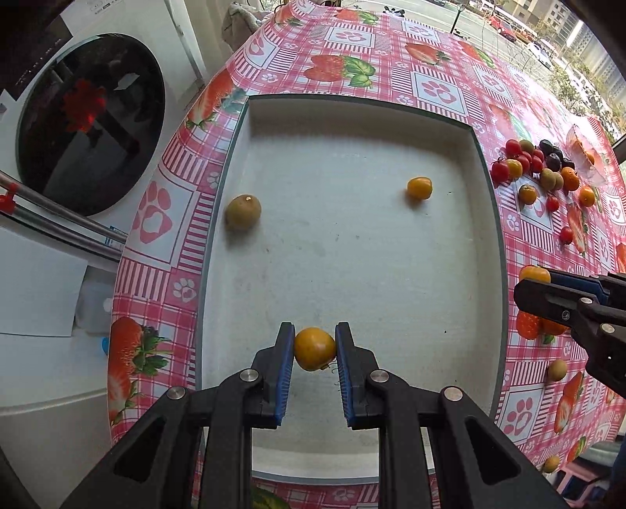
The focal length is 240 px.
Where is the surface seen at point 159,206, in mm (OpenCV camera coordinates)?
(-120, -47, 155)

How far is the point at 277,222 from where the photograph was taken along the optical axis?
182mm

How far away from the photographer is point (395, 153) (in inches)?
7.67

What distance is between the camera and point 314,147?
0.642 ft

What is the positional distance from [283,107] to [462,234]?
192 millimetres

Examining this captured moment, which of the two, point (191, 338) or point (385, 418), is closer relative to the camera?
point (385, 418)

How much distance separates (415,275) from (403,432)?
136mm

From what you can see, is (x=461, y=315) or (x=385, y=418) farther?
(x=461, y=315)

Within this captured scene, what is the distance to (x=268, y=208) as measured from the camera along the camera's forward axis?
0.604 feet

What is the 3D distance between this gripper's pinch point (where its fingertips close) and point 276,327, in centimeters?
4.6

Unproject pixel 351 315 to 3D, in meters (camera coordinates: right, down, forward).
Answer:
(0.026, 0.034, 0.168)

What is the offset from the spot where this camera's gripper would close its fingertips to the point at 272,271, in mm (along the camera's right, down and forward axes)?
(-31, -31, 44)

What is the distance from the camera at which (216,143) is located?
188 millimetres

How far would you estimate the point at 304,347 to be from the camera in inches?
4.41

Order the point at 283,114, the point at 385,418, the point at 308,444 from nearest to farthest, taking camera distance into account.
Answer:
the point at 385,418, the point at 308,444, the point at 283,114

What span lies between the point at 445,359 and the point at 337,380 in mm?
87

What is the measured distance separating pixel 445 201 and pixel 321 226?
0.114 metres

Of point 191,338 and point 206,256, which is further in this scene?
point 191,338

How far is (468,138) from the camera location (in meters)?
0.176

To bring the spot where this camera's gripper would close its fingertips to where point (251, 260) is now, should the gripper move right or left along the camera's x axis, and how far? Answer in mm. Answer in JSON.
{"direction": "left", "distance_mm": 47}

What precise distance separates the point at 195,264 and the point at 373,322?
143mm

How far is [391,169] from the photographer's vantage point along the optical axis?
191mm

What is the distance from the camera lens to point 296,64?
228 millimetres

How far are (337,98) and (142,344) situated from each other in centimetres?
25.7

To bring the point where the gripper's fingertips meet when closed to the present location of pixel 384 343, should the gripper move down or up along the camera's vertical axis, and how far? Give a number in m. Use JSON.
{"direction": "down", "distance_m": 0.020}

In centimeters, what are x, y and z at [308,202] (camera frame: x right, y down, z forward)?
(-0.5, -5.0, 18.5)

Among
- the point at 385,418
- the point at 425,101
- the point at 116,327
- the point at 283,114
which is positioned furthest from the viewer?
the point at 425,101
